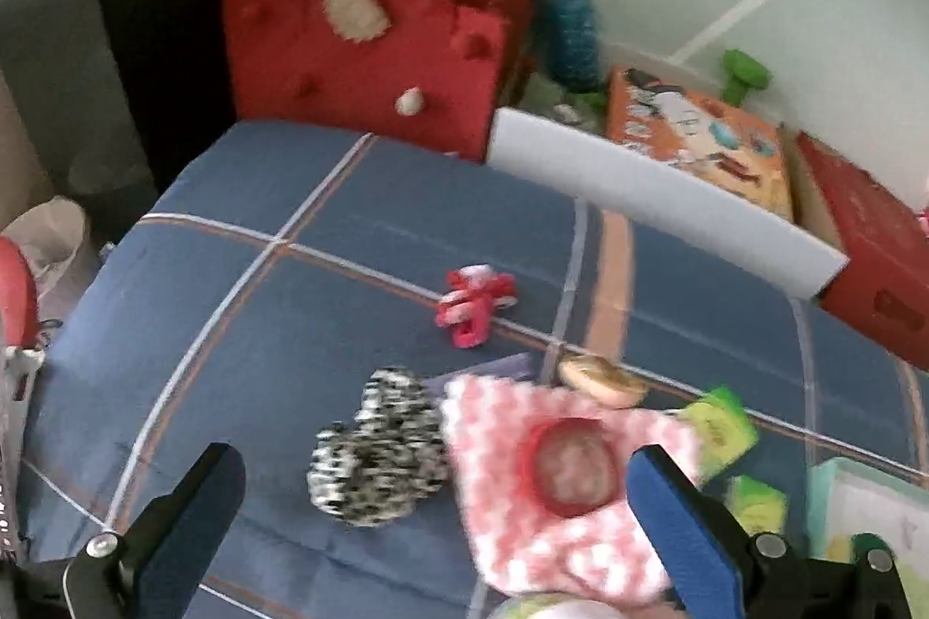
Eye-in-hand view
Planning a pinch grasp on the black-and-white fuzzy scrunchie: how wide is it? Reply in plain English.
The black-and-white fuzzy scrunchie: about 0.053m.
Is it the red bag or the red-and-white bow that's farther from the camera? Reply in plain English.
The red bag, by depth.
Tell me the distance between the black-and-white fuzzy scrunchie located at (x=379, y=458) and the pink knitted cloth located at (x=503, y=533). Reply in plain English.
~0.073m
